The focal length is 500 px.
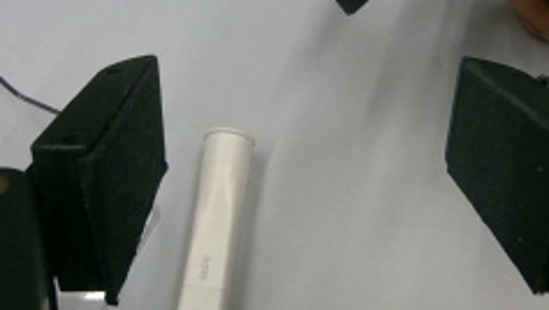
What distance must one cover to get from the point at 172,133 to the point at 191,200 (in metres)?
0.04

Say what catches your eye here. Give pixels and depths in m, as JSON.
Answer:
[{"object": "white tube", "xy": [216, 223], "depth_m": 0.237}]

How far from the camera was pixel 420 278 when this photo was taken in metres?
0.24

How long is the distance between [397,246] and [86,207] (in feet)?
0.64

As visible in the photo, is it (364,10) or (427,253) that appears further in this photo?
(364,10)

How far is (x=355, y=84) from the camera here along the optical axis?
286 mm

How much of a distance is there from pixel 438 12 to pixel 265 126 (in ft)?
0.42

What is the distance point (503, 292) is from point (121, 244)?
0.671ft

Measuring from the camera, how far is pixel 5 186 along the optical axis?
7.3 centimetres

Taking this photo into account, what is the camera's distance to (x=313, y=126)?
27.8cm

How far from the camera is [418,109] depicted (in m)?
0.28

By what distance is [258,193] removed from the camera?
0.26 metres

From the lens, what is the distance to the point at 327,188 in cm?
26.2

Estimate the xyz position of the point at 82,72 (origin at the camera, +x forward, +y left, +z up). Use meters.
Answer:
(0.305, 0.118, 0.051)

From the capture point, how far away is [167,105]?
0.29 metres

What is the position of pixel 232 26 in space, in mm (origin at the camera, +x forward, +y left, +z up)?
(310, 26, 81)

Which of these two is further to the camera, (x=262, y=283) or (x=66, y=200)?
(x=262, y=283)

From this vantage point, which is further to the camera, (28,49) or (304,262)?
(28,49)
